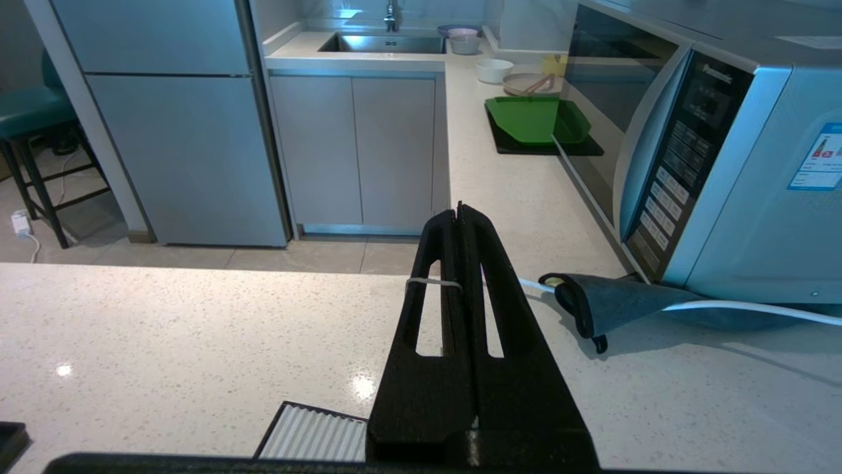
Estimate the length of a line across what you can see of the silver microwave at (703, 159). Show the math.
True span: about 26.4 cm
Edge pixels: (697, 292), (710, 35)
Apparent span = sqrt((710 - 697)^2 + (292 - 35)^2) = 257 px
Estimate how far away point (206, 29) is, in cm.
129.3
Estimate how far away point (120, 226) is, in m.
1.886
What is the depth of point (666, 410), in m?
0.398
